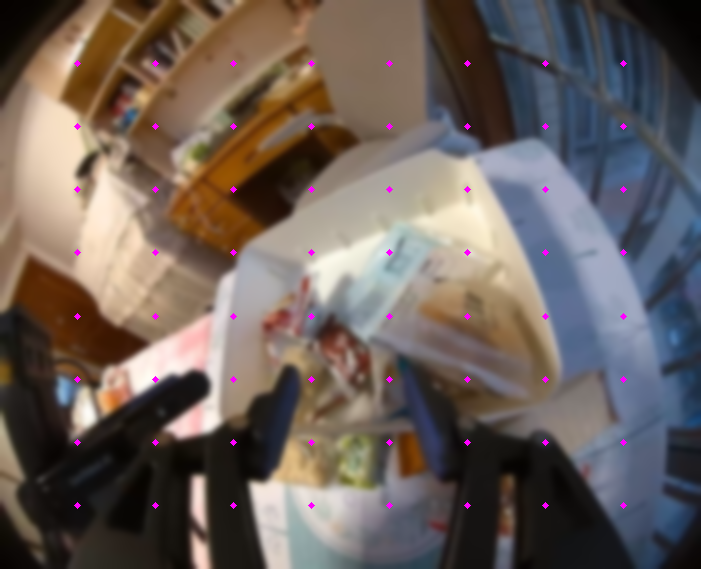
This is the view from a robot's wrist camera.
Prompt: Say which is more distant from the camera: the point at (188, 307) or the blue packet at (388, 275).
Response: The point at (188, 307)

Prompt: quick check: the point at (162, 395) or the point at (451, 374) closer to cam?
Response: The point at (162, 395)

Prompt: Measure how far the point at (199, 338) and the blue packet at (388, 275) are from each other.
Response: 68.4 cm

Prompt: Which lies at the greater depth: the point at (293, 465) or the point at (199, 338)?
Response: The point at (199, 338)

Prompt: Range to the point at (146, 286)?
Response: 134.5 cm

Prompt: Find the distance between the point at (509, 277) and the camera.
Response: 21.6 cm

